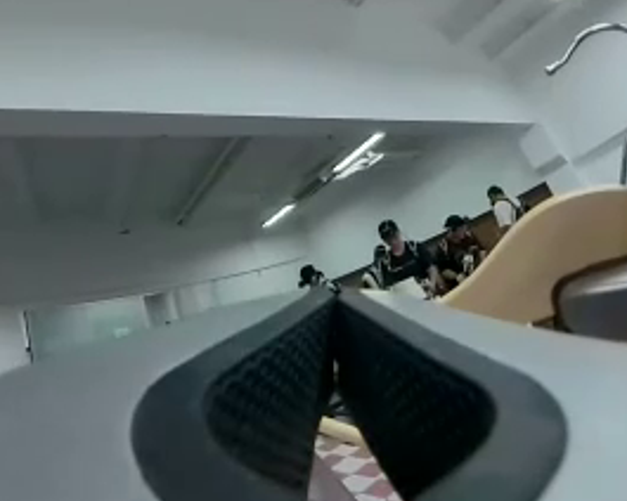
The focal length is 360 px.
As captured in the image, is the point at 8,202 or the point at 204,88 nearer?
the point at 204,88

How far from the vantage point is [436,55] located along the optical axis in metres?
2.909

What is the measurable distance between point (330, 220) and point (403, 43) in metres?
4.059

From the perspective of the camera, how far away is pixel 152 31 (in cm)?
144.8

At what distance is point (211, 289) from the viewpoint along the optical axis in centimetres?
618.3

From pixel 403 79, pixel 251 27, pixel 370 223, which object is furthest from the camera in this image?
pixel 370 223

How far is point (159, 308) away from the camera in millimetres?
6518

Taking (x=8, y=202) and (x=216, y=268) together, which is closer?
(x=8, y=202)

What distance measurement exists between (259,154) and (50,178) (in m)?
2.634

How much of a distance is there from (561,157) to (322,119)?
3.407m

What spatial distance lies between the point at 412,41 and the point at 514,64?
193.8 cm

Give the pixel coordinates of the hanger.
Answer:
[576, 223]

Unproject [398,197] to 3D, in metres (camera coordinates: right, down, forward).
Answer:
(1.334, -0.791, 5.521)

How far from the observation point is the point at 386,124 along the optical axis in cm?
227.3

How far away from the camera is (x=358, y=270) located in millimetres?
6307

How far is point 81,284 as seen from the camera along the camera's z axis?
5154 millimetres

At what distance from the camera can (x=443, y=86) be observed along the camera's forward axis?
2.781 meters

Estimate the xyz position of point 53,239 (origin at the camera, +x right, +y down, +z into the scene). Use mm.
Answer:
(-3962, 94, 4979)
